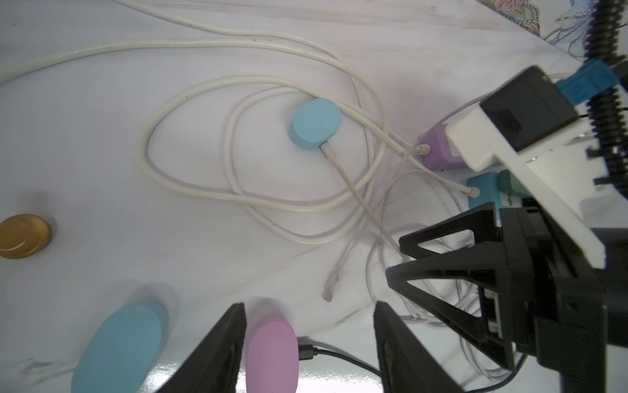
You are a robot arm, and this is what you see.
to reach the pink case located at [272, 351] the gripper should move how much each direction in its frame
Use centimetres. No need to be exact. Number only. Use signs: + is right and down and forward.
-3, 9, 4
